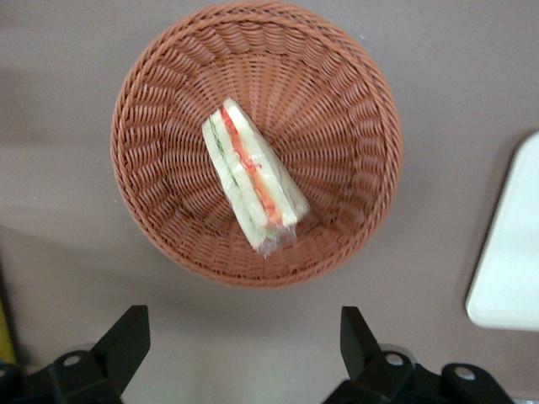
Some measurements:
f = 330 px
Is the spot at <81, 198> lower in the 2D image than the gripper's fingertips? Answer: no
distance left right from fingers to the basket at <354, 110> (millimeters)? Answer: 98 mm to the right
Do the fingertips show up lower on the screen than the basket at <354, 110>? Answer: yes
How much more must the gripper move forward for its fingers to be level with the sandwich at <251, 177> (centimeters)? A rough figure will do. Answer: ~14 cm
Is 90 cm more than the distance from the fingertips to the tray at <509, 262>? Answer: yes
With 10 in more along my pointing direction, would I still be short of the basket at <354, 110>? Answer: no
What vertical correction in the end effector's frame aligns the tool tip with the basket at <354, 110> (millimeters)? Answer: 121 mm up
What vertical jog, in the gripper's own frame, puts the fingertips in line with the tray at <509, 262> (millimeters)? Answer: 61 mm down
